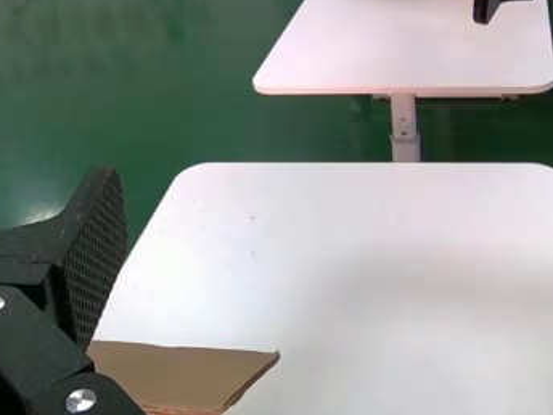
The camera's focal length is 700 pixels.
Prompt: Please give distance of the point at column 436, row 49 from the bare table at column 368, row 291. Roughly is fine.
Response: Around 0.5 m.

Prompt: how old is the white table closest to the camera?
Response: I can't tell the table's age from a photo.

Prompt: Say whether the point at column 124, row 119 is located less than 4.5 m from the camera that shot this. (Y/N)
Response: Y.

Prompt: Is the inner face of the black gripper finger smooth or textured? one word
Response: Textured

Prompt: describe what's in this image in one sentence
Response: A black gripper finger and a piece of brown cardboard are at the lower left by a white table with rounded corners, with another white table behind it on a green floor.

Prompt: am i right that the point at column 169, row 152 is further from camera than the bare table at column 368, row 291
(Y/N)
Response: Y.

